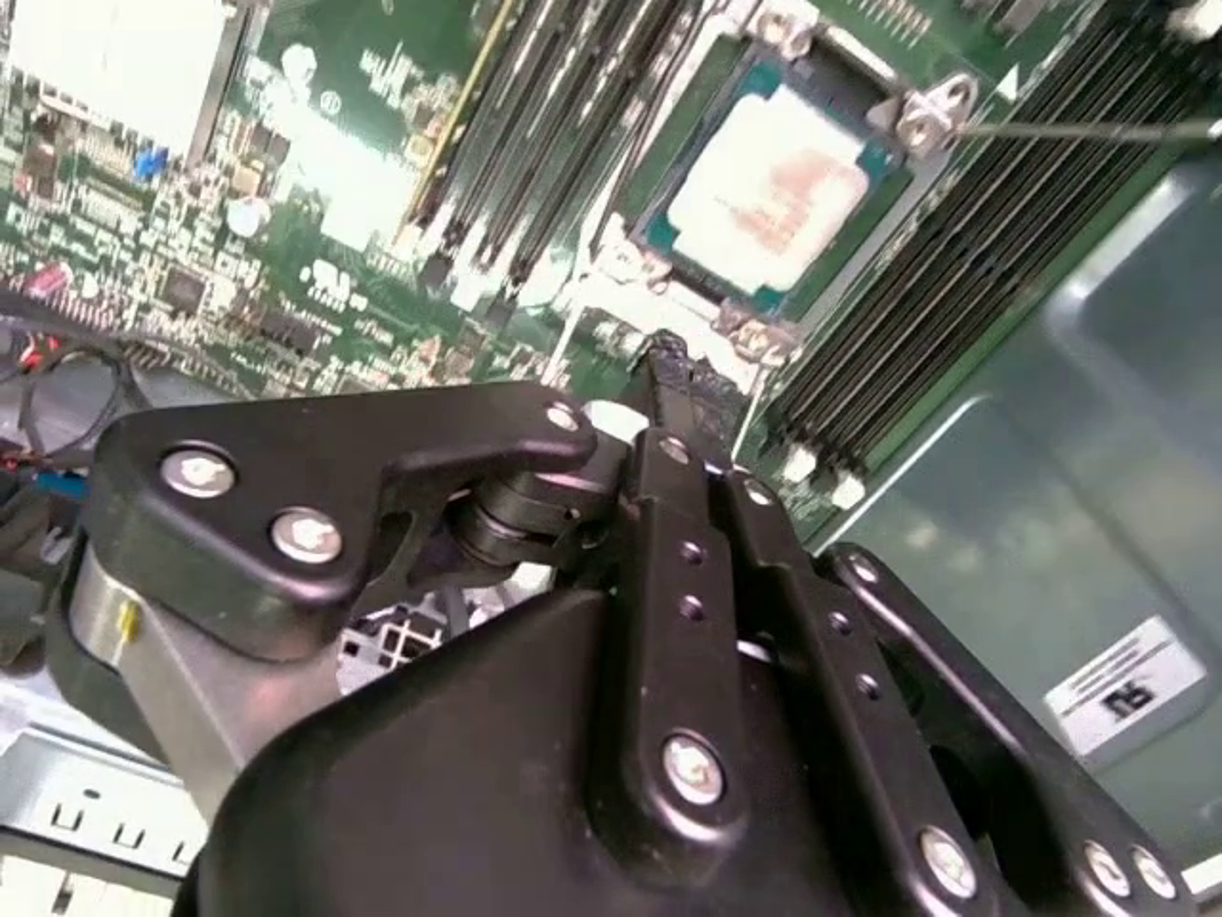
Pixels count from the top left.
Can I get the width of the cpu at (x=776, y=188)? Tell me briefly.
The cpu at (x=776, y=188) is roughly 4.3 cm across.

Can you tell how far the cpu at (x=776, y=188) is from the camera? Answer in a sentence.
The distance from the camera to the cpu at (x=776, y=188) is 20.0 cm.

Estimate the distance from the camera to the thin locking lever at (x=1081, y=128). Answer in a sentence.
Measured from the camera, the thin locking lever at (x=1081, y=128) is 19.6 cm away.

Find the distance between the thin locking lever at (x=1081, y=128) and the cpu at (x=776, y=188). Answer in a sentence.
The vector from the thin locking lever at (x=1081, y=128) to the cpu at (x=776, y=188) has a length of 8.1 cm.

